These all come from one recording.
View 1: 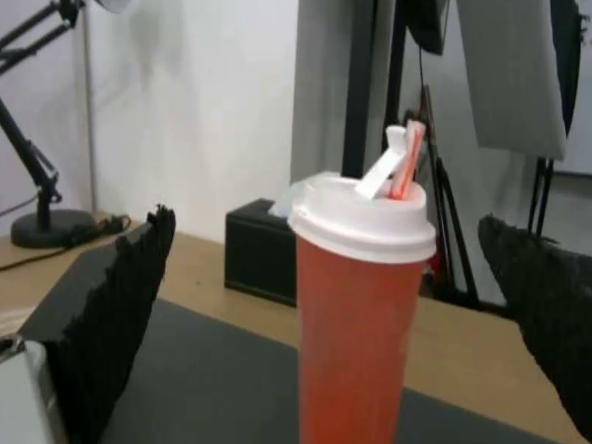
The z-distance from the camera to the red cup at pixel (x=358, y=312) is 195 millimeters.
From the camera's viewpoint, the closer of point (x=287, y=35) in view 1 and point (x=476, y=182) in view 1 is point (x=287, y=35) in view 1.
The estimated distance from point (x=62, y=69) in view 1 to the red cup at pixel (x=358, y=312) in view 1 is 924 millimeters.
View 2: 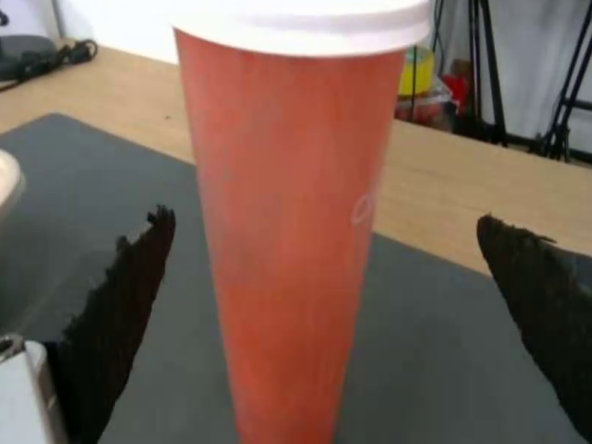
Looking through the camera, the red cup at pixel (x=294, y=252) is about 120 millimeters away.
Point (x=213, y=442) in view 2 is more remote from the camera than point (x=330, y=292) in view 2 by 75 millimeters.
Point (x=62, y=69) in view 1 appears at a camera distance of 843 millimeters.
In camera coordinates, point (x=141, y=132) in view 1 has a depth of 823 millimeters.
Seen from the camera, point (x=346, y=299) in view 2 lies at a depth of 143 millimeters.
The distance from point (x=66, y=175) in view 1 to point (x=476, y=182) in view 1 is 2350 millimeters.
